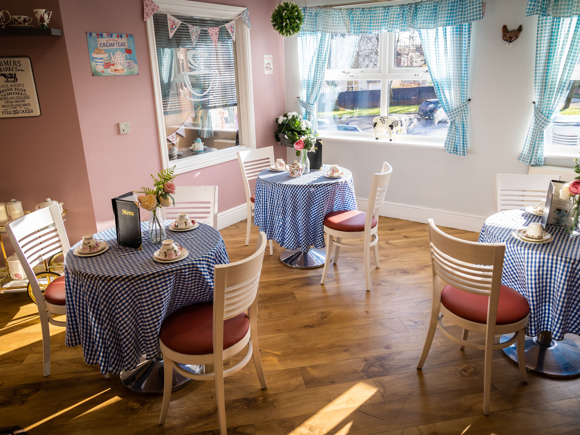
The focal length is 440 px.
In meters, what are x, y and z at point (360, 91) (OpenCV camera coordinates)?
(0.79, -1.43, 4.95)

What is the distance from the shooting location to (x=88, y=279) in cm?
208

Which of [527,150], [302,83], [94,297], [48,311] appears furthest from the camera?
[302,83]

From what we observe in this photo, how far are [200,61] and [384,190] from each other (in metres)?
2.37

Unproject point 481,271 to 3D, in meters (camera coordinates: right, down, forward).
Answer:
(0.88, 0.25, 2.01)

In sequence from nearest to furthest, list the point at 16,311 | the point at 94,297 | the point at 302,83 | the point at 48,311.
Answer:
the point at 94,297
the point at 48,311
the point at 16,311
the point at 302,83

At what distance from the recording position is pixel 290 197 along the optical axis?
11.4 feet

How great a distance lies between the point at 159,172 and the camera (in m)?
4.09

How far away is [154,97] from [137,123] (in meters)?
0.28

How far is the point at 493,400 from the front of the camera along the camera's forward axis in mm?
2249

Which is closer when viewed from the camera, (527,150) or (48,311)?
(48,311)

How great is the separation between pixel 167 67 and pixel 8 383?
2.86 metres

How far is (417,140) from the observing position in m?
4.72

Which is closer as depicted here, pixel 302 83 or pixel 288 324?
pixel 288 324

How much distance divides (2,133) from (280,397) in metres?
2.84

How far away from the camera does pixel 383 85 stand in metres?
4.76

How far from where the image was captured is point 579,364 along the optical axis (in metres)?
2.46

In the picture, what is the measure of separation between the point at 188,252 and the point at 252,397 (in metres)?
0.84

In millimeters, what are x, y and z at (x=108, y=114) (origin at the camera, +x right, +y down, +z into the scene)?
(-1472, -837, 3562)

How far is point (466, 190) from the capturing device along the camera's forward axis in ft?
14.5

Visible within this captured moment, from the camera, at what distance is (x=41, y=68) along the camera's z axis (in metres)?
3.25

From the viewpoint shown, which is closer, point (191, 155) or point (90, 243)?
point (90, 243)

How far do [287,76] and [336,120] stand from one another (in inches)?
30.8
